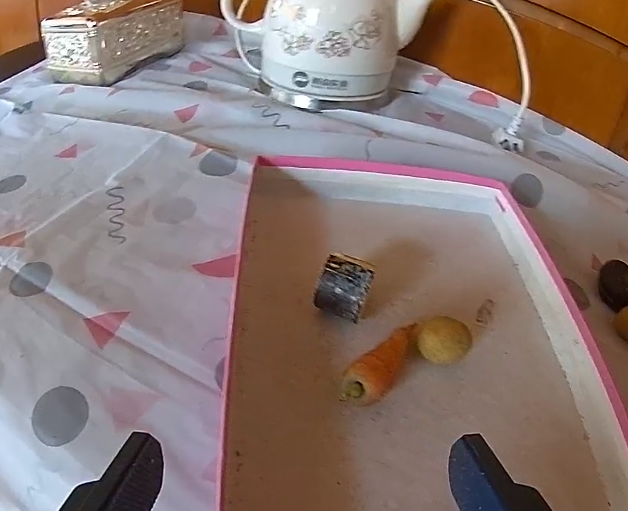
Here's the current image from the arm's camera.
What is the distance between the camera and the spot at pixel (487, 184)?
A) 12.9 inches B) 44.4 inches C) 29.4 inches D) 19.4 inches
A)
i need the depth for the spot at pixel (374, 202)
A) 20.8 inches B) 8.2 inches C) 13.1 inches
C)
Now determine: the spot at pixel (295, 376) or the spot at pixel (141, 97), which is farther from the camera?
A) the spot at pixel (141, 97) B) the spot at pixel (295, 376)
A)
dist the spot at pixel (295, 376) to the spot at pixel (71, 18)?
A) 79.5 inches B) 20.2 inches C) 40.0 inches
B)
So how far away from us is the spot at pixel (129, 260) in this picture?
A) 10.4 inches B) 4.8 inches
A)
